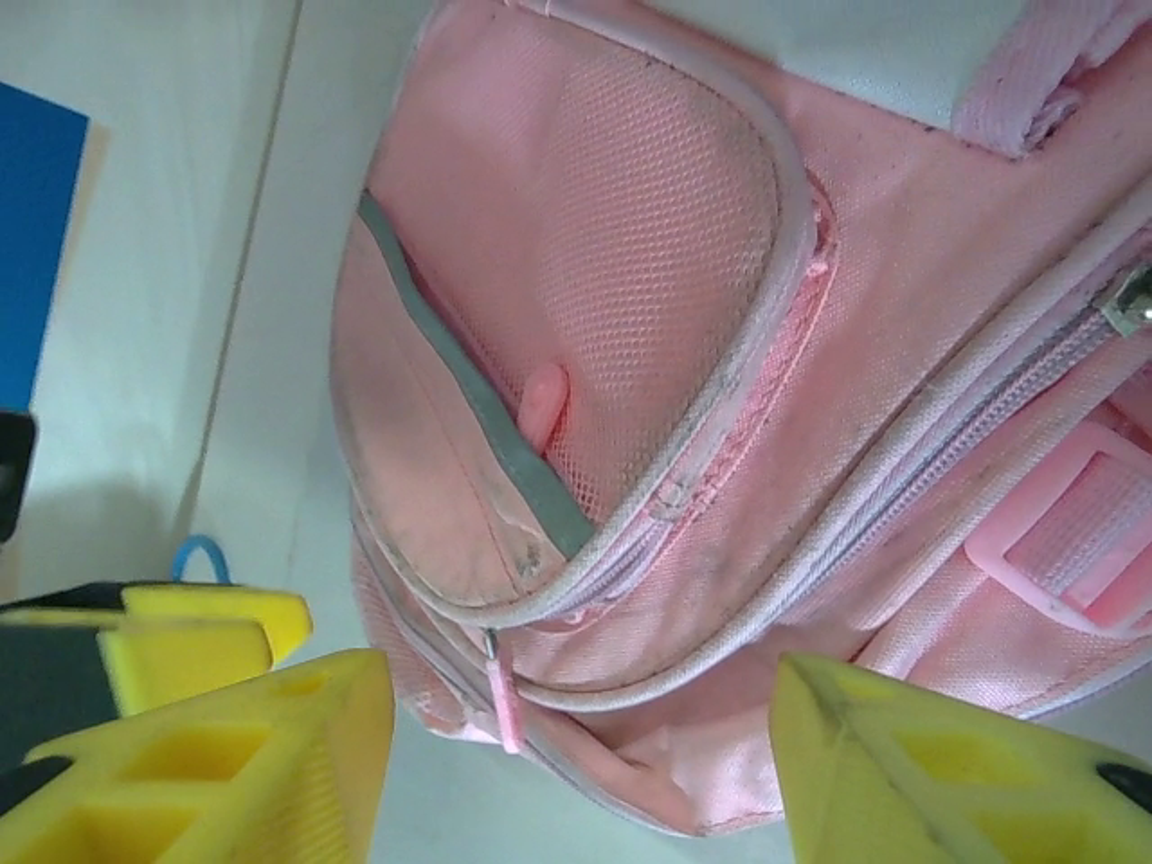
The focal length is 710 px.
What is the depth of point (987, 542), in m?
0.135
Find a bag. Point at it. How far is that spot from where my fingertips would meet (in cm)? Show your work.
Where the fingertips would meet: pixel (582, 684), depth ≈ 9.4 cm
Bag: pixel (729, 368), depth ≈ 13.6 cm
Forward = object depth - fingertip depth = 13.6 - 9.4 = 4.2 cm
Right of the fingertips ≈ 2.9 cm
Down from the fingertips ≈ -4.6 cm
Total distance = sqrt(forward^2 + right^2 + down^2) = sqrt(4.2^2 + 2.9^2 + (-4.6)^2) = 6.9 cm
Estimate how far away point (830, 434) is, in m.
0.136
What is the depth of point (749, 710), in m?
0.167
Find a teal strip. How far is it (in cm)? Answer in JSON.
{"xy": [546, 494], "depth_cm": 16.1}
